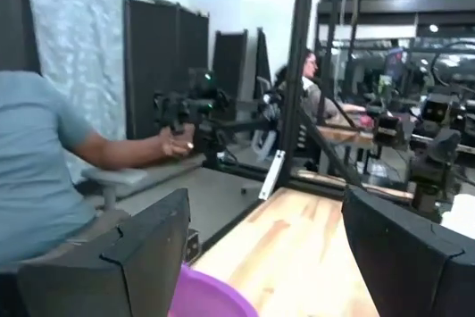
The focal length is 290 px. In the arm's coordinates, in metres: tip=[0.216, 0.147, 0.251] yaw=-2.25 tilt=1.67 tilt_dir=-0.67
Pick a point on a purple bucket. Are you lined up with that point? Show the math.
Purple bucket: at (204, 297)
Going straight down, the gripper lands: below the image
Offset right in the image ≈ -0.041 m
Offset up in the image ≈ 0.112 m
Image right, in the arm's axes = (cos(yaw), sin(yaw)) = (cos(-2.25), sin(-2.25)) = (-0.628, -0.778)
Image up, in the arm's axes = (-sin(yaw), cos(yaw)) = (0.778, -0.628)
Move = offset right × image right + offset up × image up = -0.041 × (-0.628, -0.778) + 0.112 × (0.778, -0.628) = (0.113, -0.038) m
Target = tip + move = (0.216, 0.147) + (0.113, -0.038) = (0.329, 0.109) m
Length of the move = √(0.113² + (-0.038)²) = 0.119 m
Lined up (within 0.02 m)? 0.119 ≥ 0.02, so no
